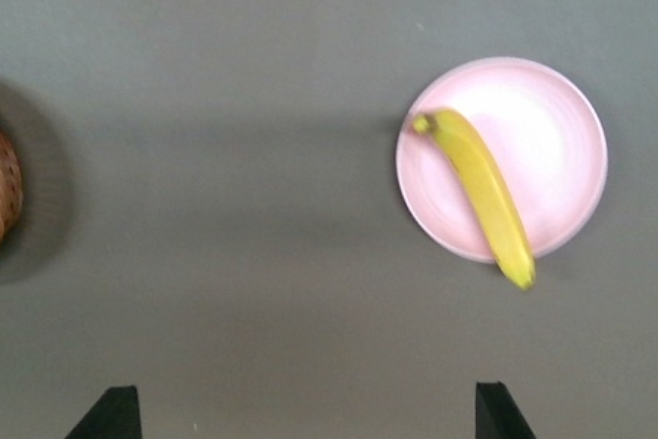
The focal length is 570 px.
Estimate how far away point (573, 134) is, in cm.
54.2
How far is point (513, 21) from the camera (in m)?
0.547
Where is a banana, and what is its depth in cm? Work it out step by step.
Pixel: (448, 128)
Edge pixels: (434, 111), (535, 275)
Size in the image = √((535 − 434)² + (275 − 111)²) = 193 px
Actual size ≈ 18.3 cm
Distance = focal length × actual size ÷ size in the image = 570 × 18.3 ÷ 193 = 54.0 cm
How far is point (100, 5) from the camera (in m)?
0.603
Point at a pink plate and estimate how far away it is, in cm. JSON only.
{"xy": [539, 125], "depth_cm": 54.8}
